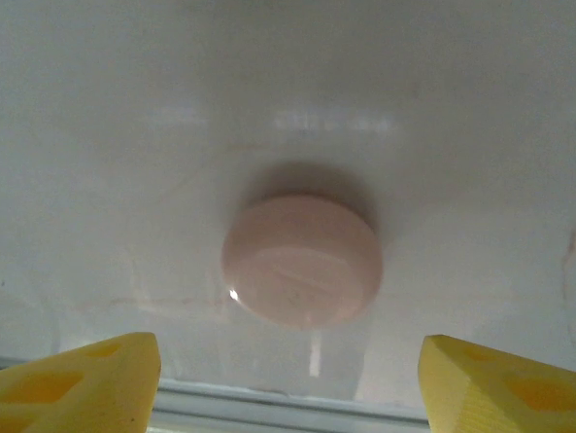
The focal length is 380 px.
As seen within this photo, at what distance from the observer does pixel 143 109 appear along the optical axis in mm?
102

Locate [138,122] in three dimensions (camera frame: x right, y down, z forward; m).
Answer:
(-0.041, -0.026, 0.105)

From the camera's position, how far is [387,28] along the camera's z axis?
3.25 inches

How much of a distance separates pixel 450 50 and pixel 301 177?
4.9 centimetres

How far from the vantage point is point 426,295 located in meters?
0.137

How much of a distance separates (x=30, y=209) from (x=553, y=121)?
0.529 ft

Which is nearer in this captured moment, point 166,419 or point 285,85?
point 285,85

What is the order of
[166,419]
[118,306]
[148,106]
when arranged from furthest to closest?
[166,419] > [118,306] > [148,106]

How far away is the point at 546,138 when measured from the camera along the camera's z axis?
0.094 m

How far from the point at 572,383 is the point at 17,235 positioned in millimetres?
172

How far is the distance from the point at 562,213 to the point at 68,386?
129 millimetres

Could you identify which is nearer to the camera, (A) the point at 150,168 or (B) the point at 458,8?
(B) the point at 458,8

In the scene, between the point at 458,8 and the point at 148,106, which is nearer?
the point at 458,8

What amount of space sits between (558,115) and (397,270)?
6.4 cm

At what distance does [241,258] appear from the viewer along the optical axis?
4.41 inches

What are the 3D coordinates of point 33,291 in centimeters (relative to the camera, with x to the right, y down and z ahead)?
(-11.2, 3.3, 16.6)

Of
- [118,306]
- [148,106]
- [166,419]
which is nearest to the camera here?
[148,106]

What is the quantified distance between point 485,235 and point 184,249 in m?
0.100

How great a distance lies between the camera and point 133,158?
11.3cm

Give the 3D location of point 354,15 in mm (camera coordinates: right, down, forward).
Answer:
(14, -43, 82)

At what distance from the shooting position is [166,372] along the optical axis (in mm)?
201

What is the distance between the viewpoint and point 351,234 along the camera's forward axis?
107mm

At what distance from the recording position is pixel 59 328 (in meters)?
0.184
